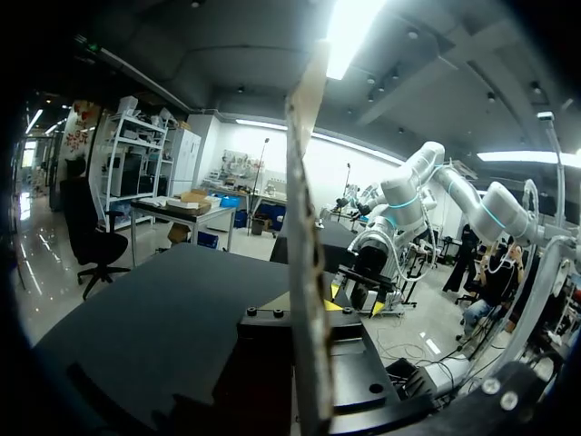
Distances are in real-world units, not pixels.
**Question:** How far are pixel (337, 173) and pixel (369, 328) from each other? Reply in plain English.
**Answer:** Pixel (337, 173) and pixel (369, 328) sit about 3.91 m from each other.

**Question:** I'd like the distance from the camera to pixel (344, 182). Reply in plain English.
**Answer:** The distance between the lens and pixel (344, 182) is 4.71 m.

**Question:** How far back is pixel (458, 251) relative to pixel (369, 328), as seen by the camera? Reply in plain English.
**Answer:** The depth gap between pixel (369, 328) and the farther pixel (458, 251) is 2.73 m.

